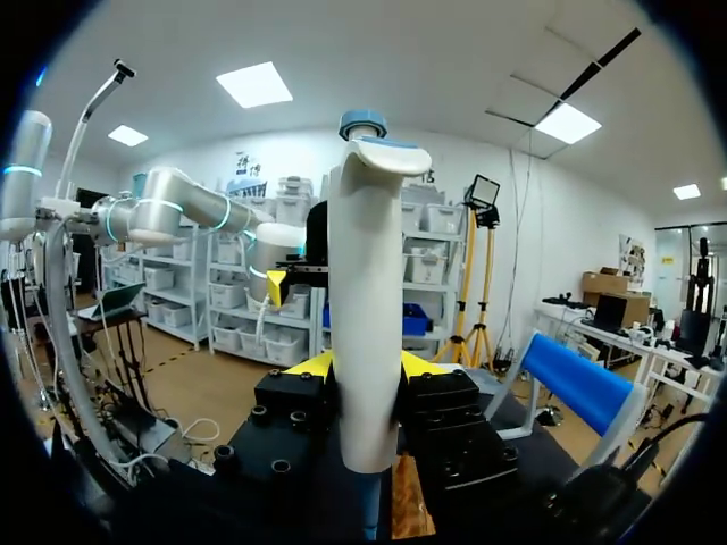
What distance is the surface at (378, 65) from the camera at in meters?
1.38
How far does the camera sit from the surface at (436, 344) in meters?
2.28
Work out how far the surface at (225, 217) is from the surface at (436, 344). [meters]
2.23
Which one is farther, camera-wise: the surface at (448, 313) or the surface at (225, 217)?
surface at (448, 313)
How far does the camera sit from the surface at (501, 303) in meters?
2.37
